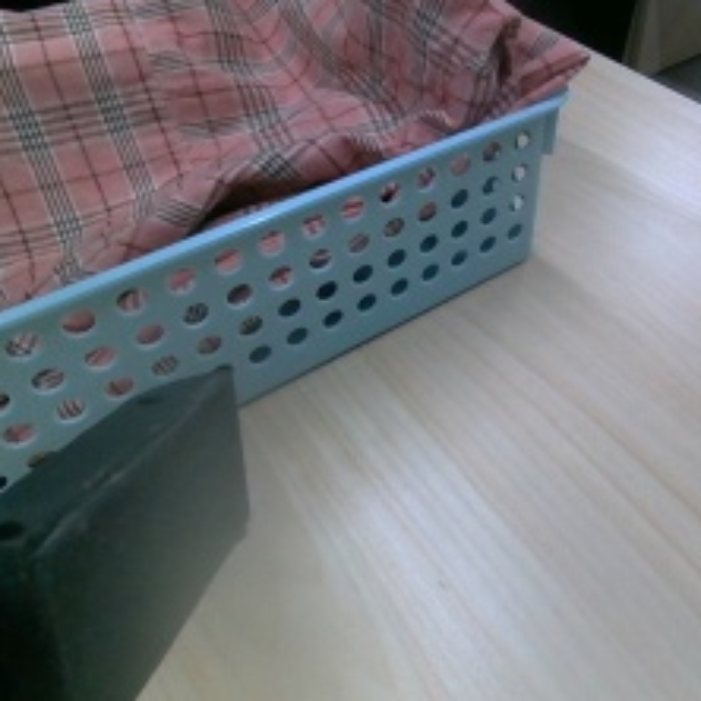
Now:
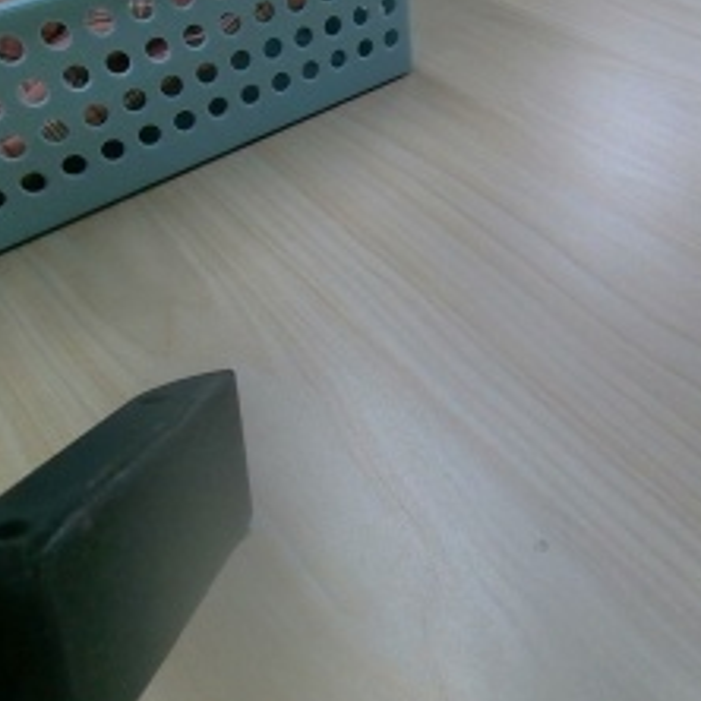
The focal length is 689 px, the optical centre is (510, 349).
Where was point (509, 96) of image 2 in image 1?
[637, 299]
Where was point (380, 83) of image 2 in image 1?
[498, 272]
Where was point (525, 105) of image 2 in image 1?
[655, 314]
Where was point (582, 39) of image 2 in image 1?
out of view
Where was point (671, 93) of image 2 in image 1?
out of view
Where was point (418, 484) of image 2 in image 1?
out of view
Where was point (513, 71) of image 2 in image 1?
[637, 263]
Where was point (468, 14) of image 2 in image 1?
[584, 181]
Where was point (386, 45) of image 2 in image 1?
[508, 238]
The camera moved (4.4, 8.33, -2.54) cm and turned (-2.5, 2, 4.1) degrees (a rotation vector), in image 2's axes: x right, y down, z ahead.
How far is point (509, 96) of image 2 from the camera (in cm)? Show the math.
Same point in image 1: (637, 299)
Lens distortion: small
Without the rotation = (637, 299) rotated by (2.5, -2, -4.1) degrees = (608, 261)
Shift in y = 261 - 96 = 165 px
Pixels from centre = 261 - 349 = -88 px
Depth = (focal length × move down - pixels from centre × move ahead) / shift = (689 × 8.33 - (-88) × (-2.54)) / 165 = (5739.37 - 223.52) / 165 = 5515.85 / 165 = 33.4 cm
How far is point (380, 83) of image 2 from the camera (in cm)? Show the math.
Same point in image 1: (498, 272)
Lens distortion: small
Without the rotation = (498, 272) rotated by (2.5, -2, -4.1) degrees = (467, 243)
Shift in y = 243 - 83 = 160 px
Pixels from centre = 243 - 349 = -106 px
Depth = (focal length × move down - pixels from centre × move ahead) / shift = (689 × 8.33 - (-106) × (-2.54)) / 160 = (5739.37 - 269.24) / 160 = 5470.13 / 160 = 34.2 cm
